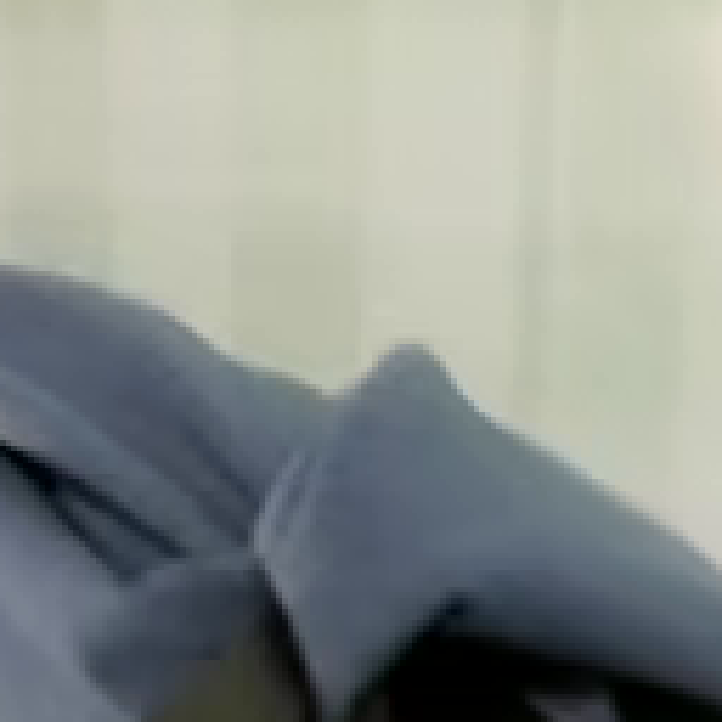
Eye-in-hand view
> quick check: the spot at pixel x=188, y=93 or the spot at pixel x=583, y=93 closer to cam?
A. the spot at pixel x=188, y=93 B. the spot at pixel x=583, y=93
B.
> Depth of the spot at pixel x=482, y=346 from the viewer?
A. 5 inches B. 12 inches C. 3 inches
B.
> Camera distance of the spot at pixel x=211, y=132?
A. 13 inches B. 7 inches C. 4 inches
A.
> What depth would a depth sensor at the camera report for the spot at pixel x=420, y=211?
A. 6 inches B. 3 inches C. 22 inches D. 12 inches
D.
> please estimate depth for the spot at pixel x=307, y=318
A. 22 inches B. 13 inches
B.
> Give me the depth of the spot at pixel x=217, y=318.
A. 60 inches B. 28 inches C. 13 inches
C.
